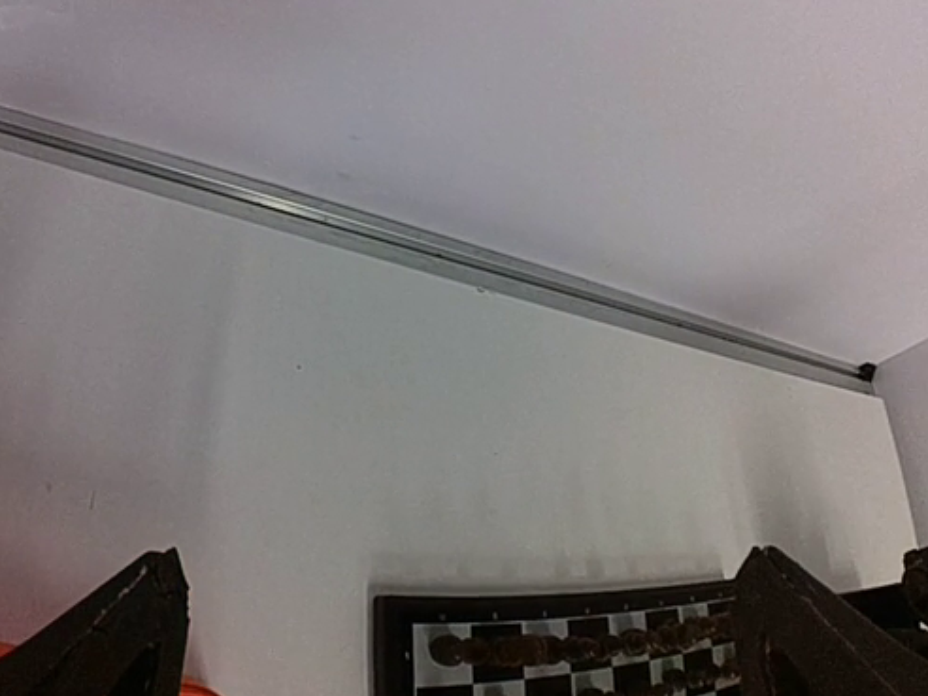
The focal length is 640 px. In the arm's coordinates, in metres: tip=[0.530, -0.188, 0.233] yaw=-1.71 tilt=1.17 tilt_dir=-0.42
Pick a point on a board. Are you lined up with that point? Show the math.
Board: at (395, 657)
Where the gripper would land if it went straight down: (198, 630)
Error right in the picture ≈ 0.091 m
Error up in the picture ≈ -0.002 m
Picture right, in the arm's axes = (cos(yaw), sin(yaw)) = (cos(-1.71), sin(-1.71)) = (-0.139, -0.990)
Picture up, in the arm's axes = (-sin(yaw), cos(yaw)) = (0.990, -0.139)
Move = error right × picture right + error up × picture up = 0.091 × (-0.139, -0.990) + (-0.002) × (0.990, -0.139) = (-0.015, -0.090) m
Goal = tip + move = (0.530, -0.188) + (-0.015, -0.090) = (0.515, -0.278) m
Length of the move = √((-0.015)² + (-0.090)²) = 0.091 m
Lined up (within 0.02 m)? 0.091 ≥ 0.02, so no
